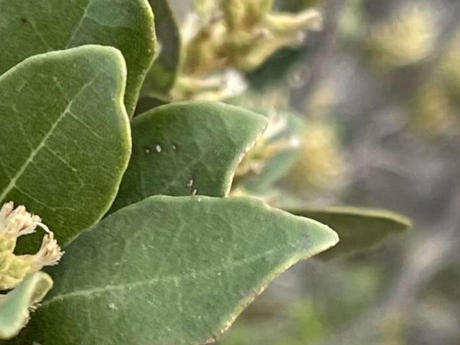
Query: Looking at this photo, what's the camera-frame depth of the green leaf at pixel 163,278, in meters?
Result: It's about 0.261 m away.
